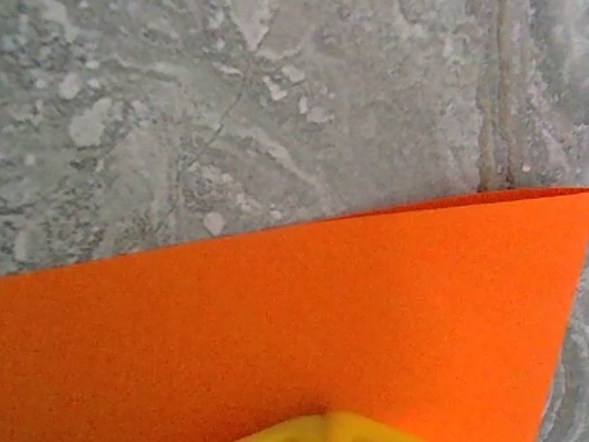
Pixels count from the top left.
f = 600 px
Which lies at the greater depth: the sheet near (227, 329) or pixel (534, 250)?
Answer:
pixel (534, 250)
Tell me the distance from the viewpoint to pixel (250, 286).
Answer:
around 7.4 centimetres
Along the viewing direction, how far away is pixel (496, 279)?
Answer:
around 9.5 centimetres
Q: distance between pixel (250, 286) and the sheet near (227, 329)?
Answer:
around 0.6 centimetres
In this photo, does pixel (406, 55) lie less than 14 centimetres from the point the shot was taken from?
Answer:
yes
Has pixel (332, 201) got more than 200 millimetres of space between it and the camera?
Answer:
no
